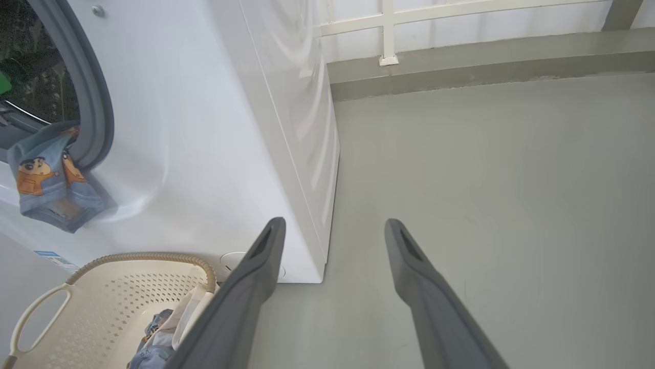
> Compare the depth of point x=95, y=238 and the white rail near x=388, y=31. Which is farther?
white rail near x=388, y=31
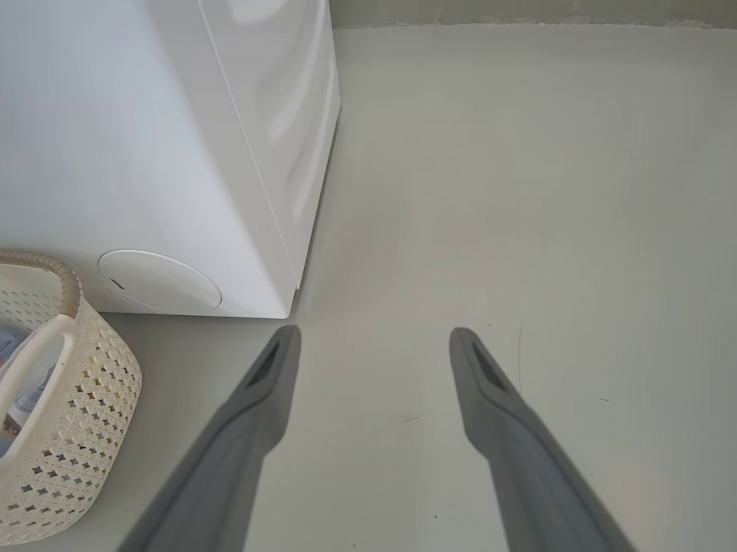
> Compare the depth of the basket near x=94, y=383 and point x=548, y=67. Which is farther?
point x=548, y=67
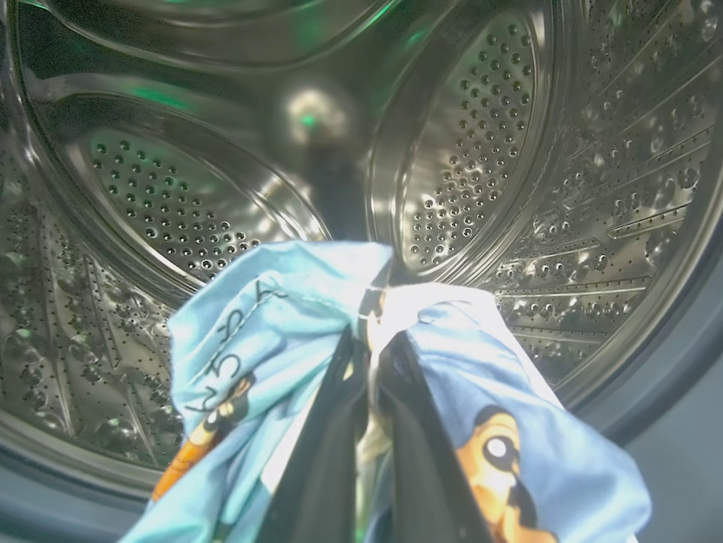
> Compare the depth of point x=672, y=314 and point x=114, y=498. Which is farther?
point x=114, y=498
